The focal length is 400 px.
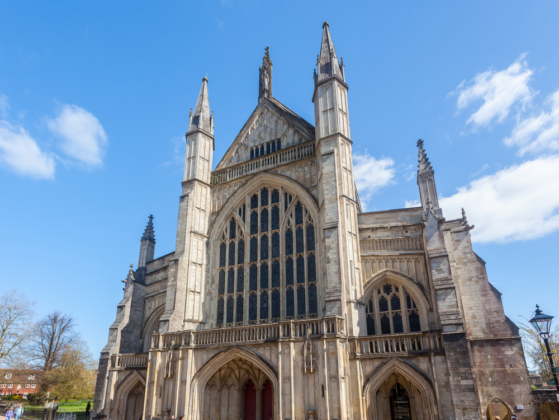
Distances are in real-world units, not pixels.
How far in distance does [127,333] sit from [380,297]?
1418cm

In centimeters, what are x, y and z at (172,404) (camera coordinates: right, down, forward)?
(-447, 812, 1689)

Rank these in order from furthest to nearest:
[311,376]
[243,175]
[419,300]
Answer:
[243,175] → [419,300] → [311,376]

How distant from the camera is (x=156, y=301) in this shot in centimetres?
2377

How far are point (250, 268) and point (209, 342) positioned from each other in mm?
4628

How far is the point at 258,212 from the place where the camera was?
71.7 feet

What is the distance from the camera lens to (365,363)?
50.3 feet

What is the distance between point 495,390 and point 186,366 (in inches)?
488

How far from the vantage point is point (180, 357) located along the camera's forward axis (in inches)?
688

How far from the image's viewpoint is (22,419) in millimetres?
22500

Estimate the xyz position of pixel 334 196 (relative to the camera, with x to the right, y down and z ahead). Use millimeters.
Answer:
(2487, -599, 18438)

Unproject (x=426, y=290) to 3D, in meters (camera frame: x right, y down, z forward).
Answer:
(6.49, 3.53, 17.80)

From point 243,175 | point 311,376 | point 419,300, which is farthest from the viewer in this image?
point 243,175

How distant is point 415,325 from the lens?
1780 cm

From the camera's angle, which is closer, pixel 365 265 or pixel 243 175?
pixel 365 265

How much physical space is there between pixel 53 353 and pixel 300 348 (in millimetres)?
31323

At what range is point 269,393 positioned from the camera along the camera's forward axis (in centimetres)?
1762

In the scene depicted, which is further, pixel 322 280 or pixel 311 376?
pixel 322 280

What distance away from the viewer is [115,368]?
20172 millimetres

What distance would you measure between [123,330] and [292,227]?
11.2m

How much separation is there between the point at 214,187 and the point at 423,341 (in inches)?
562

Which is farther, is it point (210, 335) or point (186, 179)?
point (186, 179)

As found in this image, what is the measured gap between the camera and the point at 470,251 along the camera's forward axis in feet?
60.1
